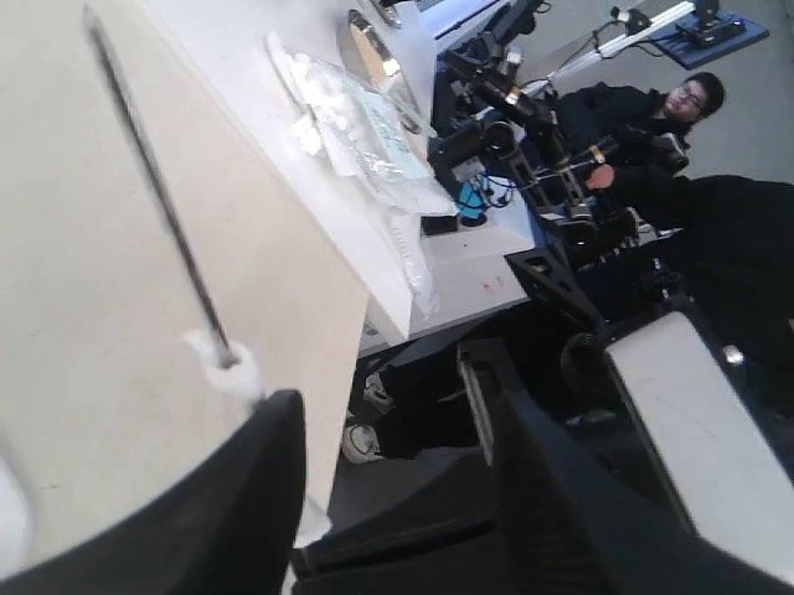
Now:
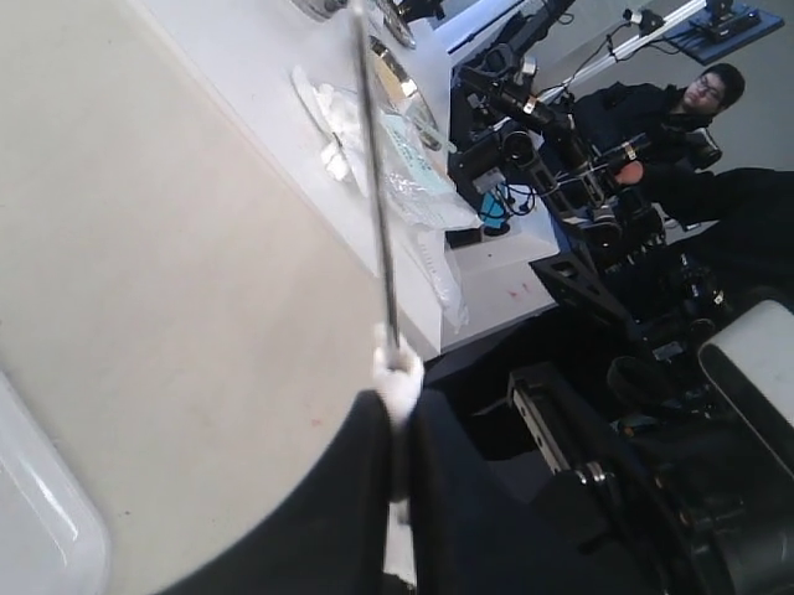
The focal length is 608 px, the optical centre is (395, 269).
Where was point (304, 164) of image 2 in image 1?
[276, 135]
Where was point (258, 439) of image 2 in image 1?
[206, 417]
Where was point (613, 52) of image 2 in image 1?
[599, 49]
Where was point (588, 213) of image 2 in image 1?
[565, 210]
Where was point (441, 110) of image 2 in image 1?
[423, 94]
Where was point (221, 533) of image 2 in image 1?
hidden
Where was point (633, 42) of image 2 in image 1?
[619, 41]
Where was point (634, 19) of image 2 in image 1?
[621, 17]
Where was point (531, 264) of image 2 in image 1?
[506, 257]
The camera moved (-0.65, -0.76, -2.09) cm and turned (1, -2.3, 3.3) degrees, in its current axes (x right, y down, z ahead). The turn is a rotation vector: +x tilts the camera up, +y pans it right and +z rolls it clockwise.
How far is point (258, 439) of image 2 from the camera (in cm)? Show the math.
Same point in image 1: (206, 417)
Lens distortion: small
With the camera's turn undone = (206, 417) rotated by (-1, 2.3, -3.3) degrees = (241, 436)
Shift in x = 241 - 258 = -17 px
Pixels from centre = 241 - 395 = -154 px
Depth = (focal length * move right - pixels from centre * move ahead) / shift = (608 * (-0.65) - (-154) * (-2.09)) / (-17) = (-395.2 - 321.86) / (-17) = -717.06 / (-17) = 42.2 cm
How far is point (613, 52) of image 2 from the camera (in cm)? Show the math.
Same point in image 1: (599, 49)
Lens distortion: small
With the camera's turn undone = (599, 49) rotated by (-1, 2.3, -3.3) degrees = (612, 46)
Shift in y = 46 - 52 = -6 px, too small to triangulate
Estimated depth: about 147.0 cm
